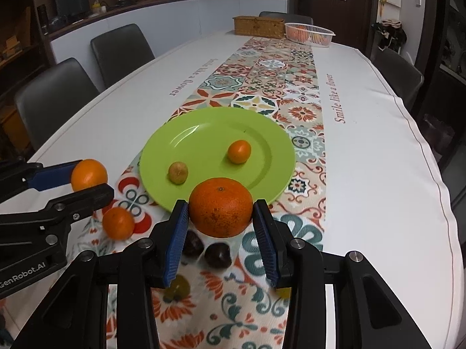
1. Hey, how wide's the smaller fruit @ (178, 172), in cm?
2.7
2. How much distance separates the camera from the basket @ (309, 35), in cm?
76.3
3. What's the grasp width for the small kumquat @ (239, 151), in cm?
3.2
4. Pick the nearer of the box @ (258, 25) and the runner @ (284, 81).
runner
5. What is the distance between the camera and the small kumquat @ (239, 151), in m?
0.268
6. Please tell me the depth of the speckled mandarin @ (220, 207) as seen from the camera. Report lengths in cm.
11.0
